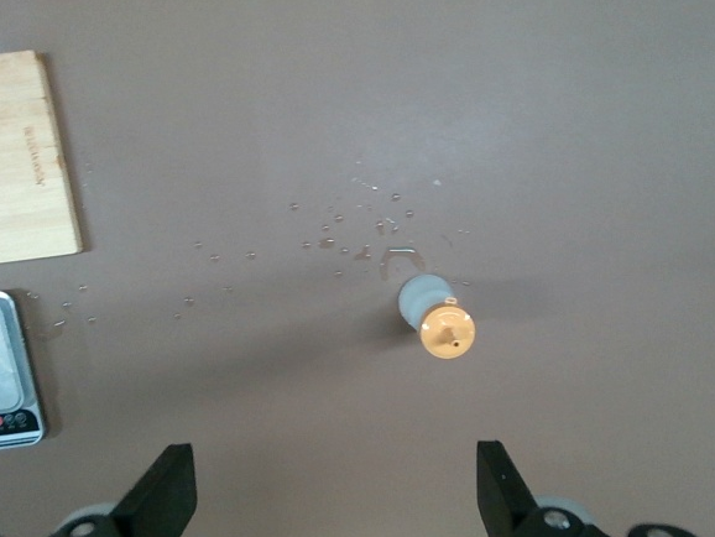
Going straight from point (468, 61) to the bottle seen at (438, 317) covers 330 mm.
The estimated depth of the bottle seen at (438, 317) from the camera is 461 mm.
The image puts point (26, 397) at a depth of 608 mm.
